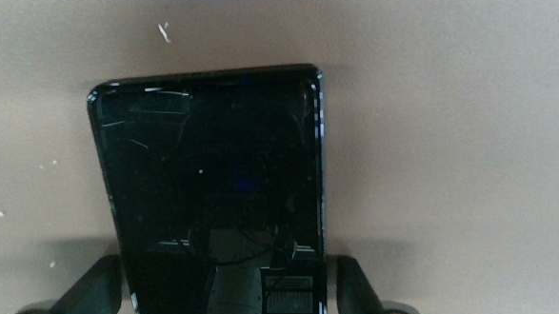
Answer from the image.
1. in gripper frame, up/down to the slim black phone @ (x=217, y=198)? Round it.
Jog 4 centimeters up.
